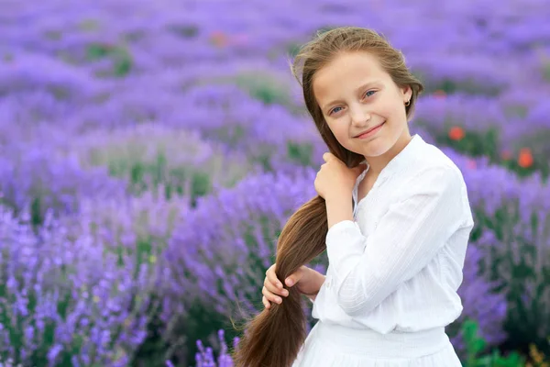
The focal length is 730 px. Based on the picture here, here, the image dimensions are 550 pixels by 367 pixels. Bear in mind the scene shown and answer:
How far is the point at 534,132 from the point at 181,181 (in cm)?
288

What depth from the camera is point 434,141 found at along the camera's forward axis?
576 cm

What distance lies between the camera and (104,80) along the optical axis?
8.88 metres

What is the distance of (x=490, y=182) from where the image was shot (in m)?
3.62

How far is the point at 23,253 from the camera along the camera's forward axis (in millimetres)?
2758

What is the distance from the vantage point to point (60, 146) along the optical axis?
529cm

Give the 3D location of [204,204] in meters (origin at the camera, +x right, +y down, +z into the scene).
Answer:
(-0.31, 0.09, 3.30)

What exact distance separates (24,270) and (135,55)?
7.91 m

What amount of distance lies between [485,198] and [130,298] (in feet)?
5.77

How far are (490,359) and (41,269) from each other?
1754 millimetres

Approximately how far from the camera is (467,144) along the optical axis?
19.4 feet

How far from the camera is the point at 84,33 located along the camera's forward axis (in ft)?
38.2

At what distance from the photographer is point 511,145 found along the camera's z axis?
5664 millimetres

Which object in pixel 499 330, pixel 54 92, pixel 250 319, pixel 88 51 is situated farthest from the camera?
pixel 88 51

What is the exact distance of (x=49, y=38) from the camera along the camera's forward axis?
11688mm

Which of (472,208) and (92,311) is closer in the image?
(92,311)

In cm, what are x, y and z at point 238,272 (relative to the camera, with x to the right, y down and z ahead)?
(-14, 34, 279)

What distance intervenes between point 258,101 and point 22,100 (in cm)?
222

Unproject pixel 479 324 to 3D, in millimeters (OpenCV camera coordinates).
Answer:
(820, 563, 2939)

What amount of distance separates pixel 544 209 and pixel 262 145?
7.78 feet

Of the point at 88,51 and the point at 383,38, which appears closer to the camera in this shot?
the point at 383,38

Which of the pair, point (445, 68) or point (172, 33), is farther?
point (172, 33)

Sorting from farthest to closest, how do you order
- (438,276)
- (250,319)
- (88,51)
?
(88,51)
(250,319)
(438,276)
